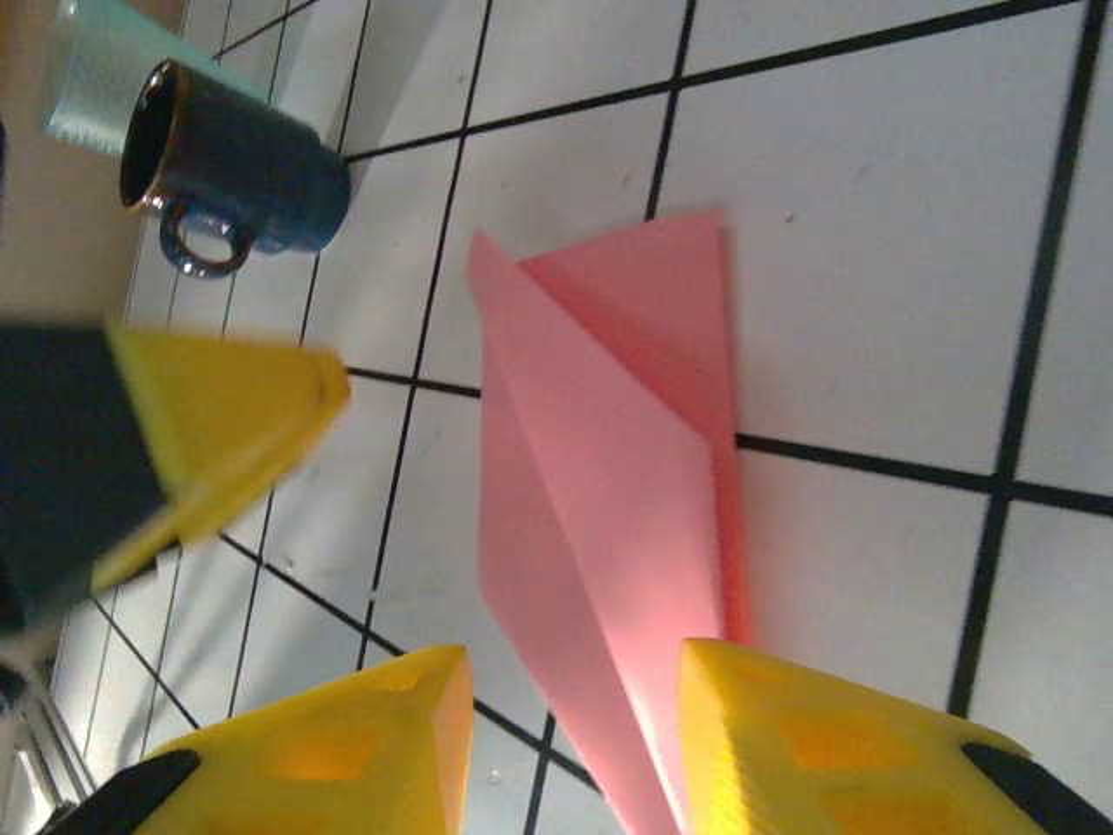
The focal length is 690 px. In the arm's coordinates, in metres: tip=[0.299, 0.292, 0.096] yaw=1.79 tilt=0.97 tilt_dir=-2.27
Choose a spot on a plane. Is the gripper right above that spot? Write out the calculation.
Plane: at (609, 505)
Spot straight below the gripper: (821, 643)
Gap right in the image ≈ -0.053 m
Gap up in the image ≈ 0.036 m
Image right, in the arm's axes = (cos(yaw), sin(yaw)) = (cos(1.79), sin(1.79)) = (-0.217, 0.976)
Image up, in the arm's axes = (-sin(yaw), cos(yaw)) = (-0.976, -0.217)
Move = gap right × image right + gap up × image up = -0.053 × (-0.217, 0.976) + 0.036 × (-0.976, -0.217) = (-0.024, -0.060) m
New position = tip + move = (0.299, 0.292) + (-0.024, -0.060) = (0.275, 0.232) m
Length of the move = √((-0.024)² + (-0.060)²) = 0.065 m
Lined up (within 0.02 m)? 0.065 ≥ 0.02, so no
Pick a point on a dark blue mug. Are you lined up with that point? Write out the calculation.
Dark blue mug: at (235, 166)
Spot straight below the gripper: (821, 643)
Gap right in the image ≈ -0.193 m
Gap up in the image ≈ 0.184 m
Image right, in the arm's axes = (cos(yaw), sin(yaw)) = (cos(1.79), sin(1.79)) = (-0.217, 0.976)
Image up, in the arm's axes = (-sin(yaw), cos(yaw)) = (-0.976, -0.217)
Move = gap right × image right + gap up × image up = -0.193 × (-0.217, 0.976) + 0.184 × (-0.976, -0.217) = (-0.138, -0.228) m
New position = tip + move = (0.299, 0.292) + (-0.138, -0.228) = (0.161, 0.064) m
Length of the move = √((-0.138)² + (-0.228)²) = 0.267 m
Lined up (within 0.02 m)? 0.267 ≥ 0.02, so no
